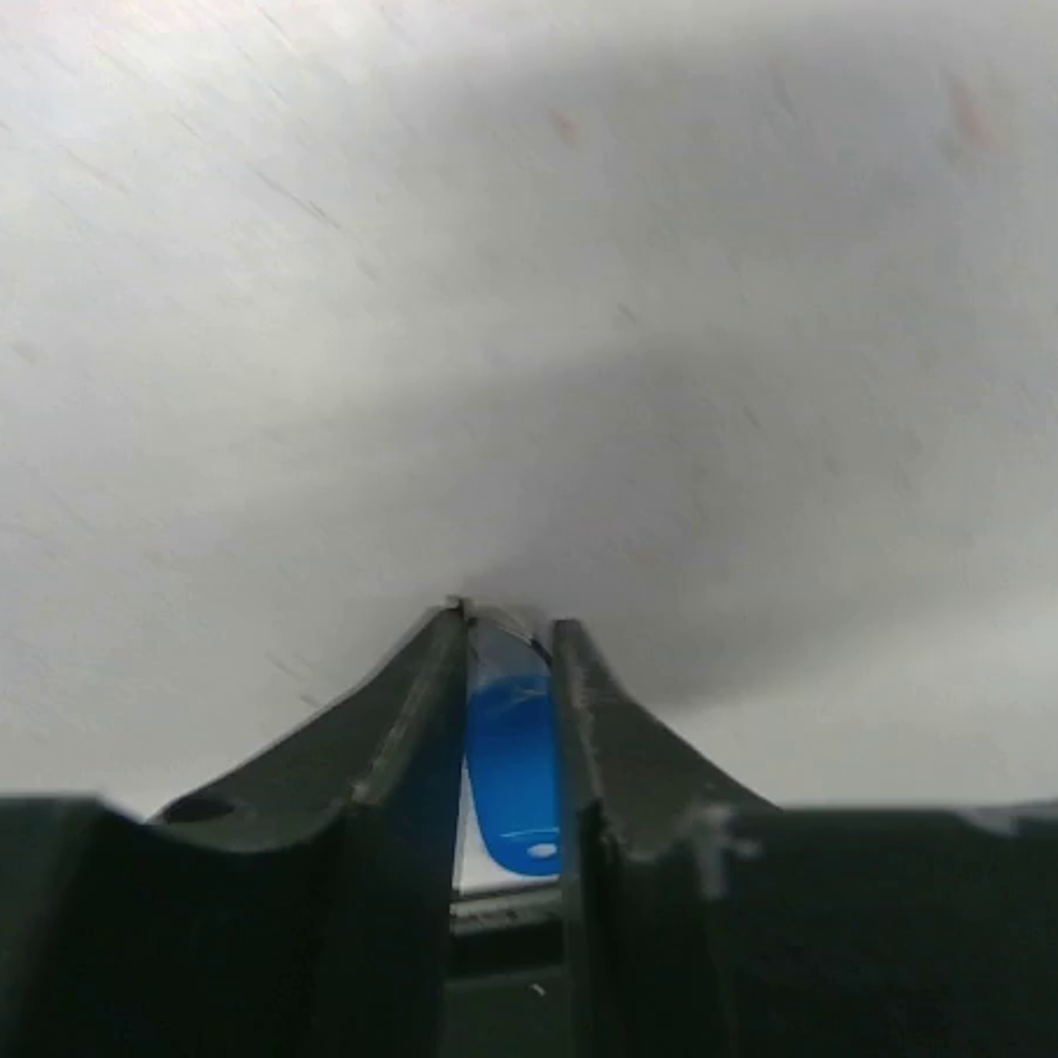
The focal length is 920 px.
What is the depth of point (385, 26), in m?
0.118
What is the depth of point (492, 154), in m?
0.125
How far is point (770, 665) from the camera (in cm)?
16.1
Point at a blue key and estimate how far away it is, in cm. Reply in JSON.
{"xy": [511, 751], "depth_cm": 14.8}
